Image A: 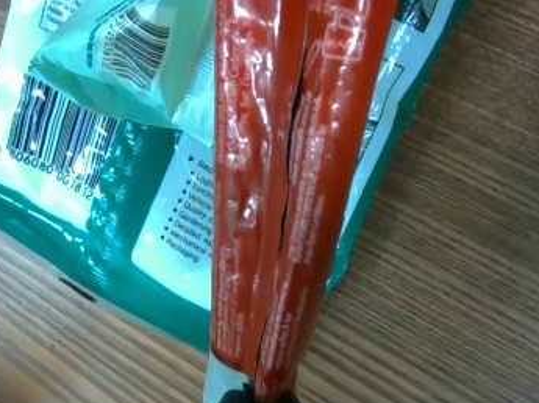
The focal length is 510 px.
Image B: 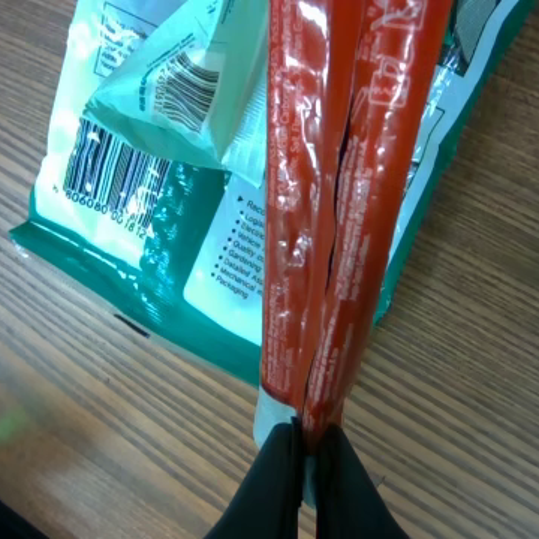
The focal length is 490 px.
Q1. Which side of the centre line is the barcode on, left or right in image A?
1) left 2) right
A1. 1

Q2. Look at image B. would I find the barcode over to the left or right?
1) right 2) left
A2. 2

